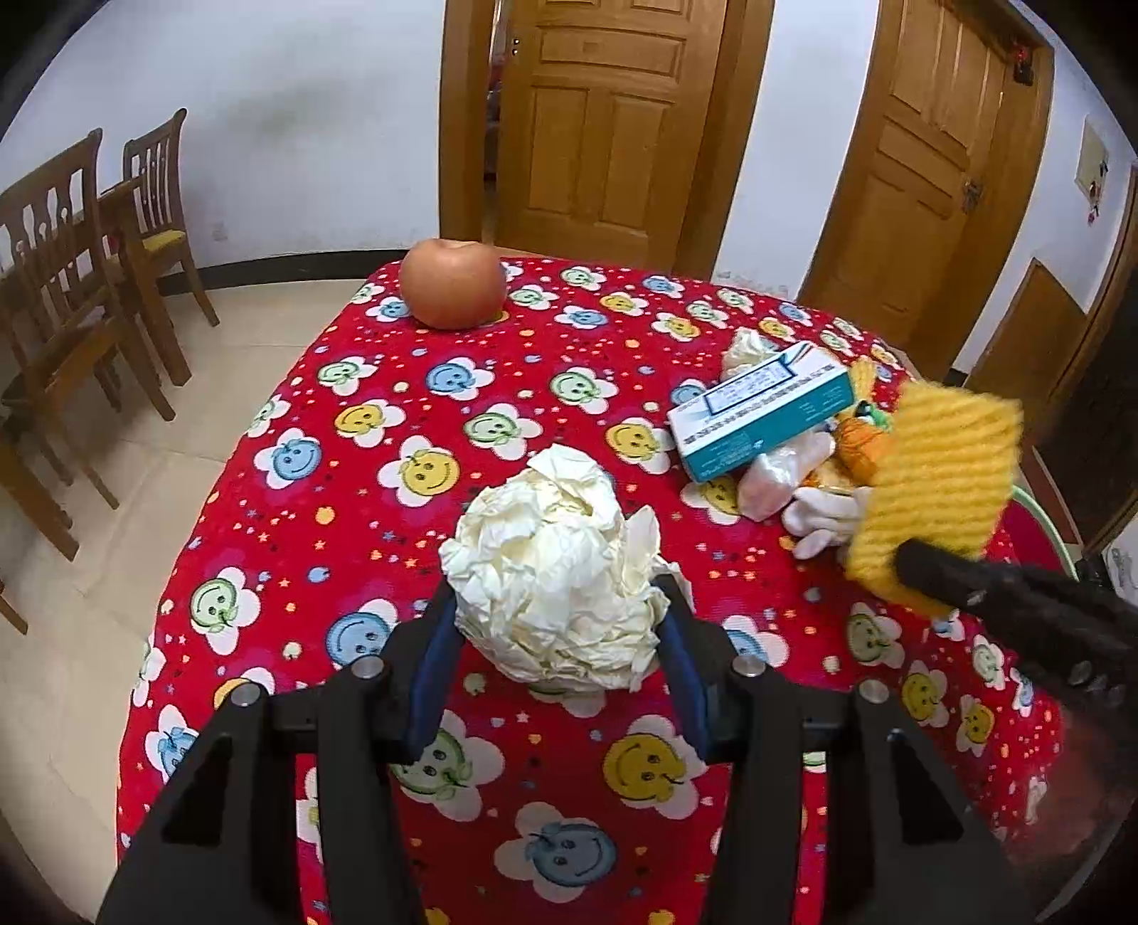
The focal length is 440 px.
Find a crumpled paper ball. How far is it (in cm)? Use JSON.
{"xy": [559, 570], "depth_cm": 9.0}
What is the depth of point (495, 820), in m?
0.107
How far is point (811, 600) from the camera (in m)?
0.172
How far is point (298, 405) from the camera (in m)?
0.219
